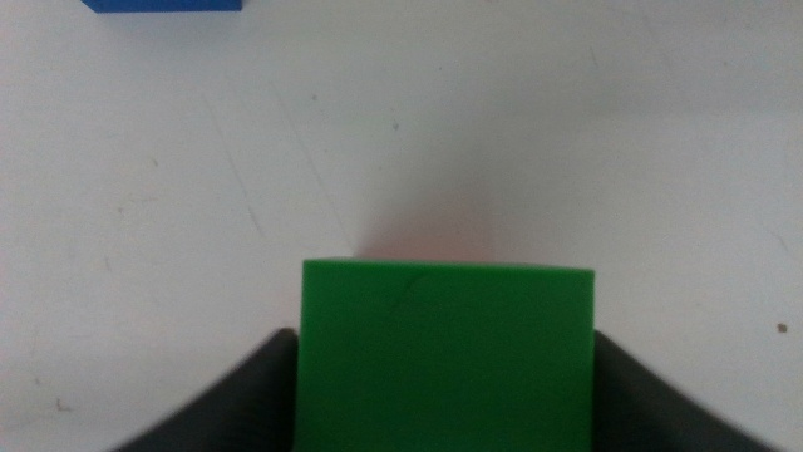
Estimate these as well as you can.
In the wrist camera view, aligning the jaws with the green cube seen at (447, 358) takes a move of 0.1 inches right and 0.6 inches up.
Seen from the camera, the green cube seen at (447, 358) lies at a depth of 3.9 inches.
